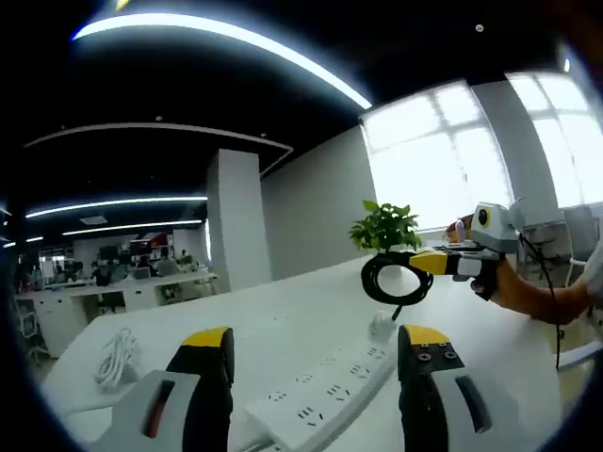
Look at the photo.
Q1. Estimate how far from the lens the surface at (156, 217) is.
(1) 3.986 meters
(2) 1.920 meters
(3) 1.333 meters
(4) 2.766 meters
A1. 1

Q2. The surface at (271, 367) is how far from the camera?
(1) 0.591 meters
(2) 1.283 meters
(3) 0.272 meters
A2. 3

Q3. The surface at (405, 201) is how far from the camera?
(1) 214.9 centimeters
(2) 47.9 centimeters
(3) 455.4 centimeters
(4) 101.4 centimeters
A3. 1

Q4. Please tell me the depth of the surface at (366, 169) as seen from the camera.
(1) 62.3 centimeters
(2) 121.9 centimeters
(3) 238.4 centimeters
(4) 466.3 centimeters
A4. 3

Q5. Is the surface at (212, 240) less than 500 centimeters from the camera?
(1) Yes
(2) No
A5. 1

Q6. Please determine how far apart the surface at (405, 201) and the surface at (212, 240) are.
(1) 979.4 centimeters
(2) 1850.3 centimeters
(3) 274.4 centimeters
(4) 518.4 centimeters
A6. 3

